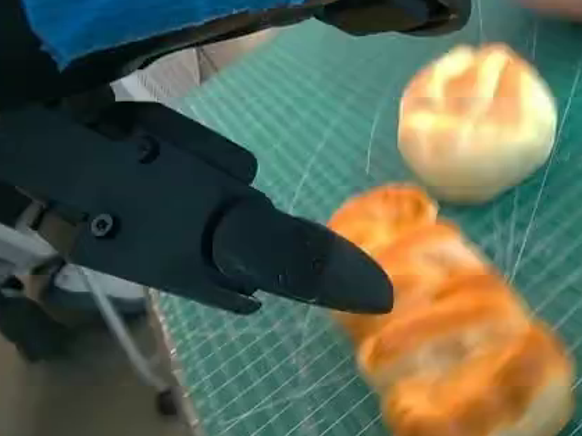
Check whether the width of the bun is under 4 inches.

Yes.

Estimate the distance between the camera and the loaf. I need it in inches. Say it as you would aloud.

Seven inches.

